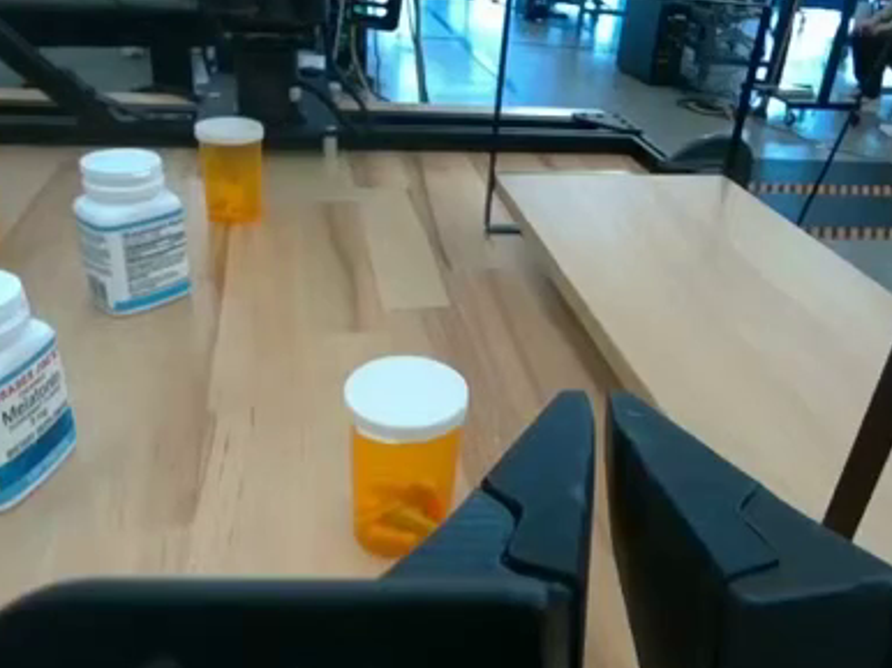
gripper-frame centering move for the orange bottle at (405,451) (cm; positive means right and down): (-6, 9)
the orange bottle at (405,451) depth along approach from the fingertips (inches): 5
